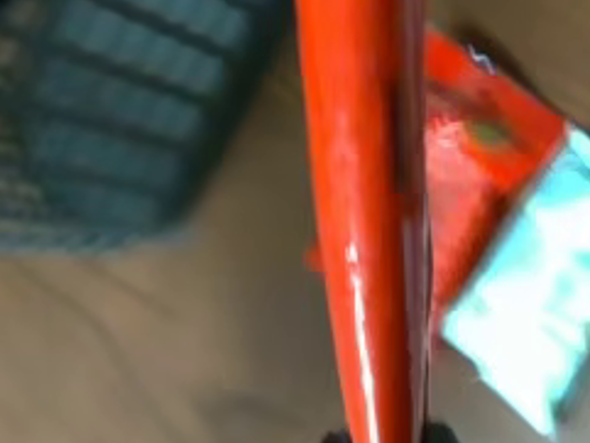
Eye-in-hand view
Of the point at [255, 324] and the point at [534, 157], the camera is farther from the point at [255, 324].
Seen from the camera, the point at [285, 64] lies at a depth of 573 mm.
Between the point at [348, 292] and the point at [454, 189], the one that lies farther from the camera is the point at [454, 189].
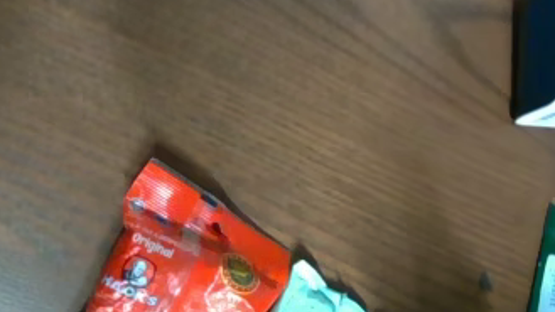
Of the point at [115, 311] and the point at [469, 189], the camera is farther from the point at [469, 189].
Seen from the camera, the point at [221, 196] lies at a depth of 348 mm.
Between the point at [86, 211] and the point at [488, 294], the one that lies farther from the camera is the point at [488, 294].
